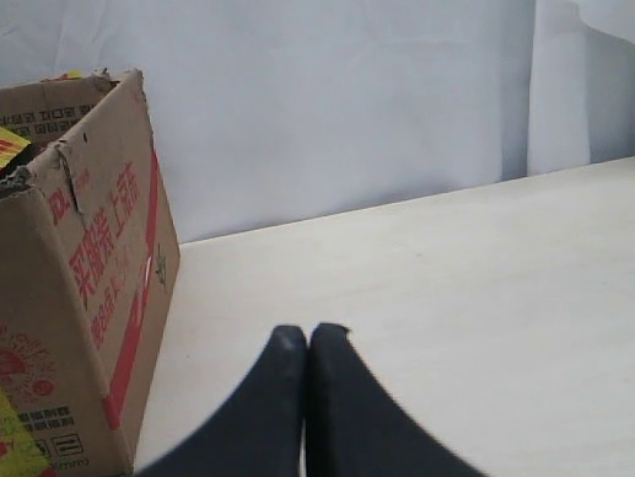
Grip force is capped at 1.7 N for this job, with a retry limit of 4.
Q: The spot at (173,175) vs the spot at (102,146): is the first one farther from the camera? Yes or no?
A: Yes.
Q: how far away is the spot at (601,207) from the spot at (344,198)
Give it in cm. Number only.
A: 25.8
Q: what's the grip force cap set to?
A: The grip force cap is 1.7 N.
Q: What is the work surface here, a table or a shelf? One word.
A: Table
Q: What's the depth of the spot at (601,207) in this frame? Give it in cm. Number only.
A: 59.4
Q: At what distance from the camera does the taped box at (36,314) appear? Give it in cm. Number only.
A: 30.6
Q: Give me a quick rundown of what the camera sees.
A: An open cardboard box with printed lettering stands at the left on a pale, mostly empty surface. A white sheet-like backdrop runs along the back, and two dark gripper fingers reach in from the bottom centre.
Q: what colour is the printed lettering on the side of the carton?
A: Red
